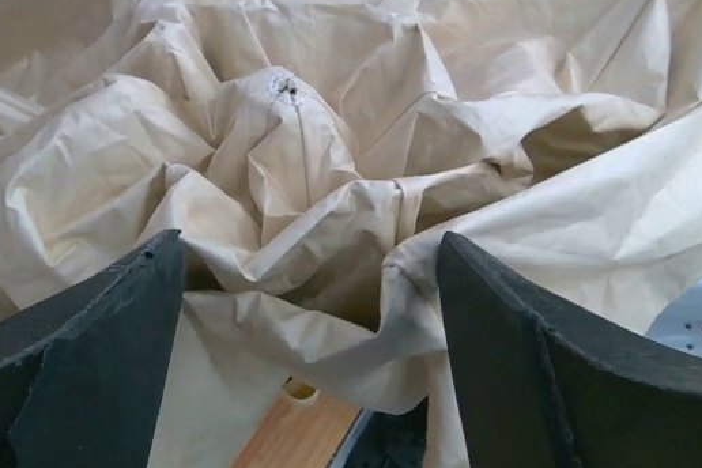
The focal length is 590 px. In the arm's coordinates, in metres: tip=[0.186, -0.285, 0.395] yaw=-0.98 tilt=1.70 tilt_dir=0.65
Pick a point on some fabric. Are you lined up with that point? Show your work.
Fabric: at (195, 75)
Spot straight below the gripper: (309, 242)
Error right in the picture ≈ -0.036 m
Error up in the picture ≈ 0.066 m
Picture right, in the arm's axes = (cos(yaw), sin(yaw)) = (cos(-0.98), sin(-0.98)) = (0.557, -0.830)
Picture up, in the arm's axes = (-sin(yaw), cos(yaw)) = (0.830, 0.557)
Move = error right * picture right + error up * picture up = -0.036 * (0.557, -0.830) + 0.066 * (0.830, 0.557) = (0.035, 0.067) m
New position = tip + move = (0.186, -0.285) + (0.035, 0.067) = (0.221, -0.218) m
Distance to move = sqrt(0.035^2 + 0.067^2) = 0.076 m
Lined up (within 0.02 m)? 0.076 >= 0.02, so no
